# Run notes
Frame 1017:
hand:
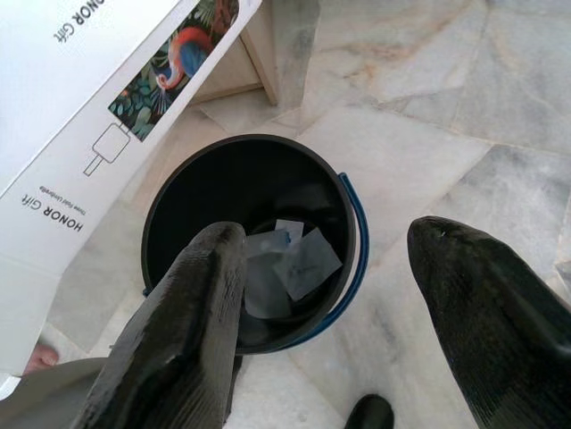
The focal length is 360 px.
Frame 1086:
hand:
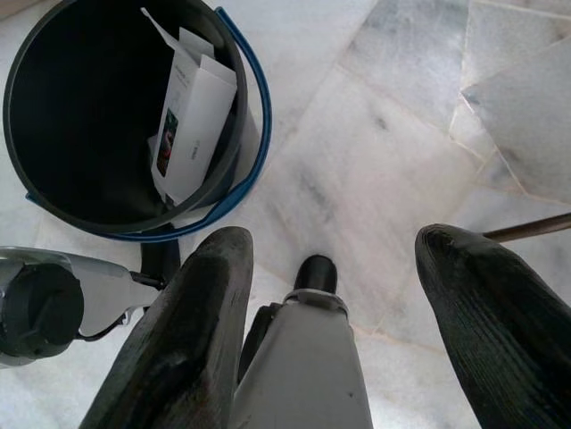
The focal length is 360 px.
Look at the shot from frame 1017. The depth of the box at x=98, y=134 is 9.1 inches.
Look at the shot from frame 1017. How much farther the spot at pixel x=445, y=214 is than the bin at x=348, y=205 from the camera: 9.3 inches.
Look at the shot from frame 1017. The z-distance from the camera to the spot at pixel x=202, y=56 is 10.9 inches.
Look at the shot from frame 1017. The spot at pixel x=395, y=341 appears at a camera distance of 25.2 inches.
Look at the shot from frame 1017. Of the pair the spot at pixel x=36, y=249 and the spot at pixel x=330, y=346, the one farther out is the spot at pixel x=330, y=346.
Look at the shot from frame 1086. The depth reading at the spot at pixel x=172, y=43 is 17.3 inches.
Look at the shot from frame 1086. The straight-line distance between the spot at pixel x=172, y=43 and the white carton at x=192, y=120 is 4.0 inches.
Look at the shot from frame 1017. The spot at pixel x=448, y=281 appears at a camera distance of 3.1 inches.
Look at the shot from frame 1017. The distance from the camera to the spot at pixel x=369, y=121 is 31.0 inches.
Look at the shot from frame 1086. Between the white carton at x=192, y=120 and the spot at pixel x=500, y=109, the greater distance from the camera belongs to the spot at pixel x=500, y=109.
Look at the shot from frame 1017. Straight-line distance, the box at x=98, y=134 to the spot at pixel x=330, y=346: 22.1 inches.
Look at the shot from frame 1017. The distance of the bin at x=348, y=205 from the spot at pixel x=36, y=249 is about 13.0 inches.
